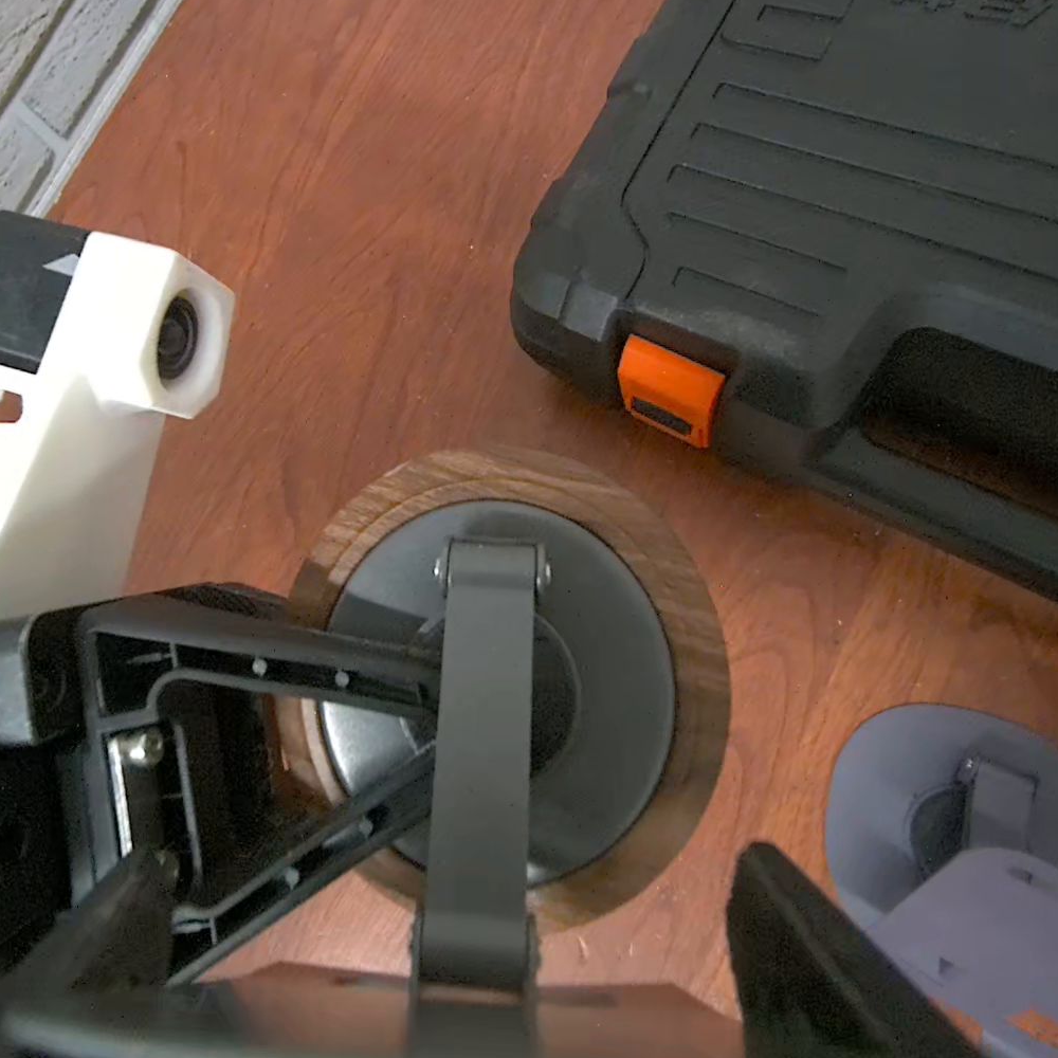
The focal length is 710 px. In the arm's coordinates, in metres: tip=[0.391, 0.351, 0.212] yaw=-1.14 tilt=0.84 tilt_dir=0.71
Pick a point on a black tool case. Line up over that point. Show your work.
Black tool case: pixel (1041, 161)
Going straight down, the gripper lands at: (605, 796)
Offset right in the image ~ 0.150 m
Offset up in the image ~ 0.176 m
Image right, in the arm's axes = (cos(yaw), sin(yaw)) = (cos(-1.14), sin(-1.14)) = (0.418, -0.909)
Image up, in the arm's axes = (-sin(yaw), cos(yaw)) = (0.909, 0.418)
Move = offset right * image right + offset up * image up = 0.150 * (0.418, -0.909) + 0.176 * (0.909, 0.418) = (0.223, -0.063) m
Goal = tip + move = (0.391, 0.351) + (0.223, -0.063) = (0.614, 0.288) m
Distance to move = sqrt(0.223**2 + (-0.063)**2) = 0.232 m
Lined up already (within 0.02 m)? 0.232 >= 0.02, so no
